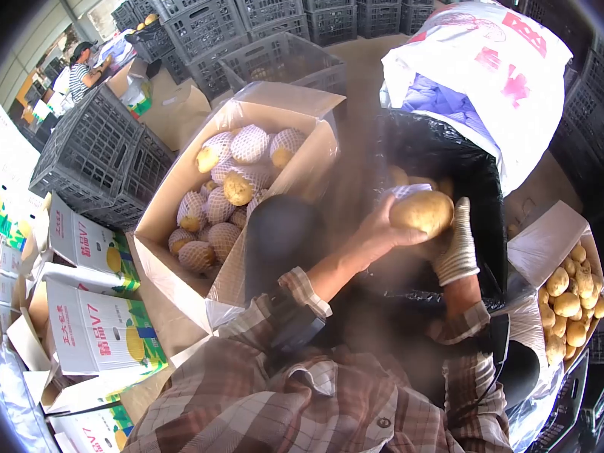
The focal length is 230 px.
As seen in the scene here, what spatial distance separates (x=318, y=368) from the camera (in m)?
0.218

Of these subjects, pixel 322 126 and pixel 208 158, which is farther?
pixel 208 158

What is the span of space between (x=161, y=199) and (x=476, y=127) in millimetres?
850

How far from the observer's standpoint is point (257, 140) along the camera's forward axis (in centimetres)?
52.4

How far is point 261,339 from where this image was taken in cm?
26.6

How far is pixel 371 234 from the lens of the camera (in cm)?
29.7

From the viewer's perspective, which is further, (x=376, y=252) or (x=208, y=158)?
(x=208, y=158)

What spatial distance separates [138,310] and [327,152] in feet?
2.875

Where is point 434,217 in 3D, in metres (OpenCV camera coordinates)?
(0.196, -0.016, 0.305)

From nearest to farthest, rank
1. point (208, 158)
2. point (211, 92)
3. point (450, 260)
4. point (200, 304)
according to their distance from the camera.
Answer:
point (450, 260)
point (200, 304)
point (208, 158)
point (211, 92)

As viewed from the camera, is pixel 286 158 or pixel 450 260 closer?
pixel 450 260

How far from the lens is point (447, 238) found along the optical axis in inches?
13.07

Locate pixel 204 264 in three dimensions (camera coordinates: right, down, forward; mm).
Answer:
(-224, 84, 495)

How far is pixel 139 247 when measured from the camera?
46.4 centimetres

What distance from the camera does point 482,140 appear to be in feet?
1.524

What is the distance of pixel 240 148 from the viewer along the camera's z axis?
52.6cm

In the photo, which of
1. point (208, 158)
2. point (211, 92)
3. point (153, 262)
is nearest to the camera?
point (153, 262)

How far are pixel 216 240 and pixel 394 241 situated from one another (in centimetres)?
40.6

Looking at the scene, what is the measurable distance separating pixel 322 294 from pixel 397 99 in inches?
22.81

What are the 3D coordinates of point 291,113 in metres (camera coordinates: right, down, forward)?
(-0.028, -0.278, 0.524)

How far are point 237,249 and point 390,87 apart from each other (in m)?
0.584

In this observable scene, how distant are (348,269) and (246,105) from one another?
52.8 cm

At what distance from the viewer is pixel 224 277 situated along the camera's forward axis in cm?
40.1
